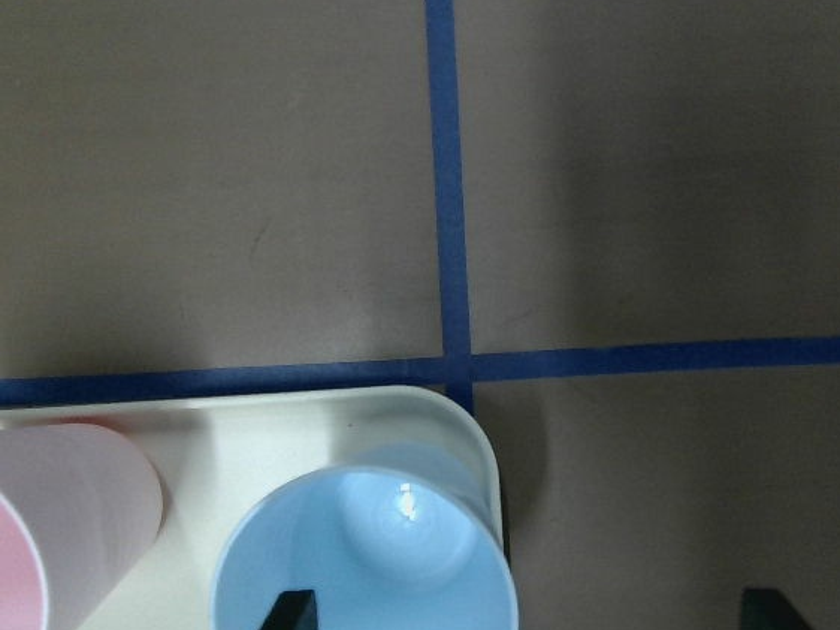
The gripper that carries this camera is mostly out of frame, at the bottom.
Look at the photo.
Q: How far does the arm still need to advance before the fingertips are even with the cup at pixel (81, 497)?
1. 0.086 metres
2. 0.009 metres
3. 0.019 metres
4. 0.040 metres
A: 4
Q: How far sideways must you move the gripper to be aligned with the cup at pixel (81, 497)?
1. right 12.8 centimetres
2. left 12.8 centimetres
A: 2
